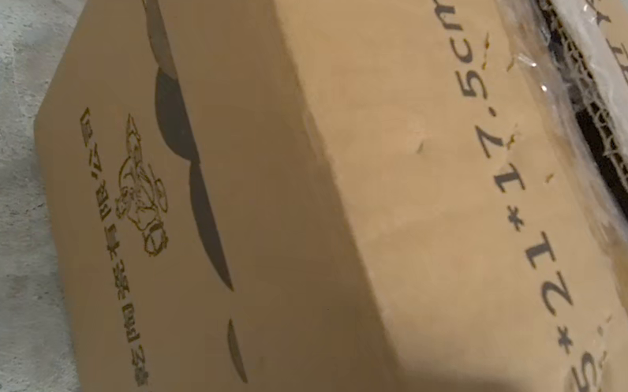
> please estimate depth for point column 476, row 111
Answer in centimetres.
Roughly 12.6 centimetres.
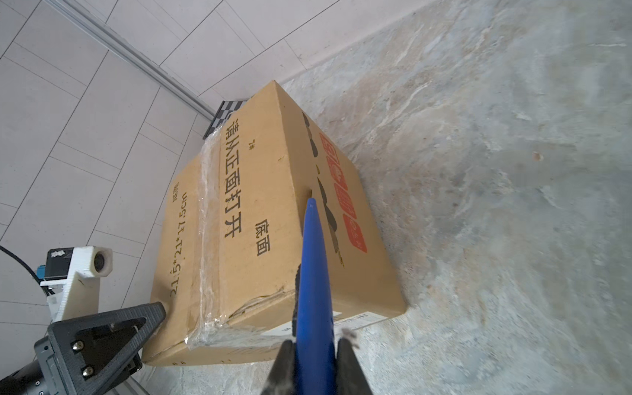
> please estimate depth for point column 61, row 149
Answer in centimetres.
Roughly 59.1 centimetres.
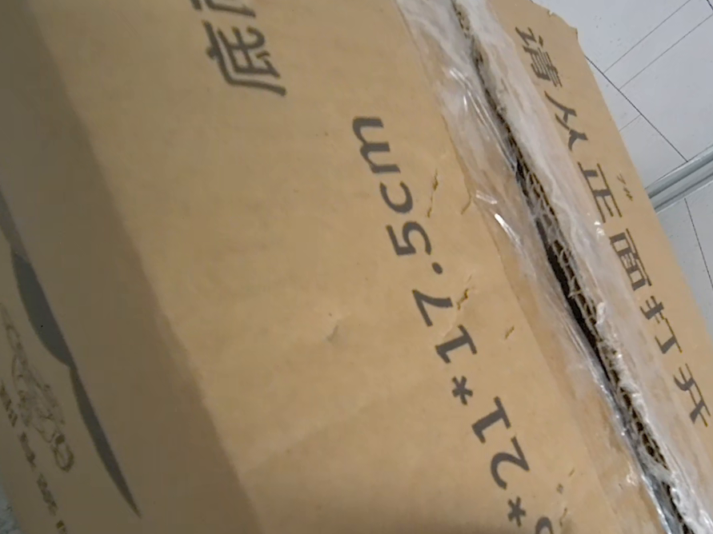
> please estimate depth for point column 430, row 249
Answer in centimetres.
Roughly 10.9 centimetres.
